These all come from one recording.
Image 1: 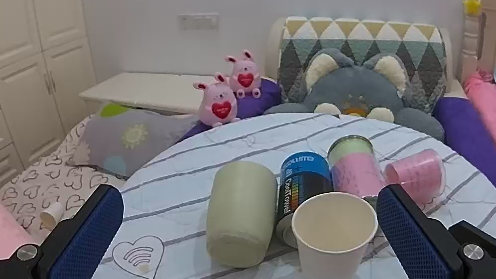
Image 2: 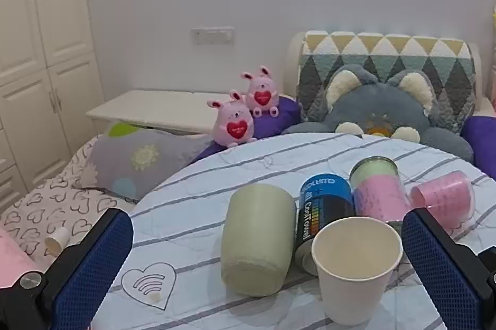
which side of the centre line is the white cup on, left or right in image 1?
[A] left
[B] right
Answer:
B
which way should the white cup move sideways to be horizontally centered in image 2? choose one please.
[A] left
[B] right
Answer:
A
